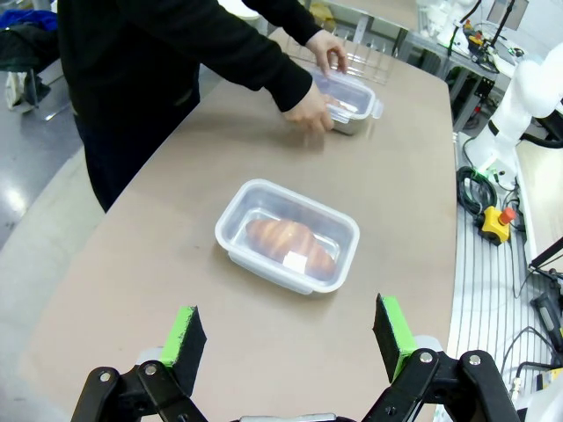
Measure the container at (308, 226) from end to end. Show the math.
Real size ~ 19.7 cm
Opposite edges: (225, 211), (349, 266)
Size in the image = sqrt((349 - 225)**2 + (266 - 211)**2) = 136 px
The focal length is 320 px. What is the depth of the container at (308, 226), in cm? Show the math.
Depth = focal length * real size / size in the image = 320 * 19.7 / 136 = 46.4 cm
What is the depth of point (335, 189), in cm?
58.1
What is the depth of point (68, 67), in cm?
45.0
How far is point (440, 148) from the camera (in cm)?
71.0
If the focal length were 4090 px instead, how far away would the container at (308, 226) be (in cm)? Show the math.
Depth = focal length * real size / size in the image = 4090 * 19.7 / 136 = 592.4 cm
